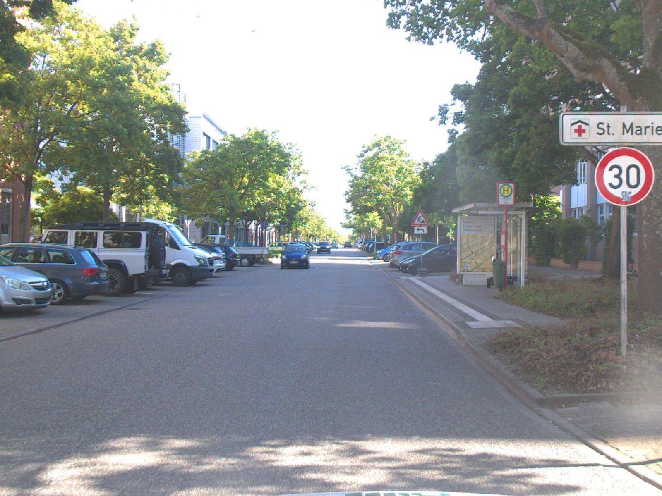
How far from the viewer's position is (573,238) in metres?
35.3

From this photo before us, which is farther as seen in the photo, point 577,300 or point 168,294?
point 168,294

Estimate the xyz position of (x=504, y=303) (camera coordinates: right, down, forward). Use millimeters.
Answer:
(4102, 1245, 15645)

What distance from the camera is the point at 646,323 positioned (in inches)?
295

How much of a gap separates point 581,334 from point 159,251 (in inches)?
575

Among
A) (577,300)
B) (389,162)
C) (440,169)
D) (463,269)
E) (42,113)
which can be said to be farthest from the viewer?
(389,162)

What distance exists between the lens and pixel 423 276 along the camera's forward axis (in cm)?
2796

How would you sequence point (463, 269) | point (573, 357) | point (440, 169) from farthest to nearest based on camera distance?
1. point (440, 169)
2. point (463, 269)
3. point (573, 357)

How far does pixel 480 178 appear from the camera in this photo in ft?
114

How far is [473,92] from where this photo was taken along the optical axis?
21627 mm

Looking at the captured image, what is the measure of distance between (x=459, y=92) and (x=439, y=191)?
21083mm

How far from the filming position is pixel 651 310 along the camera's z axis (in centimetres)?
752

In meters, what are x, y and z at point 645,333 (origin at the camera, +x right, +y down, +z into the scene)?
(3.44, 0.90, 7.17)

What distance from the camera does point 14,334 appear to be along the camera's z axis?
11680 millimetres

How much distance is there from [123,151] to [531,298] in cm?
2242

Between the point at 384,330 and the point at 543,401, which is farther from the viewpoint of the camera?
the point at 384,330

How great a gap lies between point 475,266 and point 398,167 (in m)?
45.6

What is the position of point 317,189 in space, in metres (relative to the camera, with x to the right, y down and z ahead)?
(-1.53, -6.19, 73.88)

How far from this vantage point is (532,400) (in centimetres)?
686

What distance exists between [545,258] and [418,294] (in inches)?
934

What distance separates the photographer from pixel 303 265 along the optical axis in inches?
1627

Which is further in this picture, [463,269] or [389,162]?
[389,162]

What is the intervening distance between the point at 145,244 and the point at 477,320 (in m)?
10.9
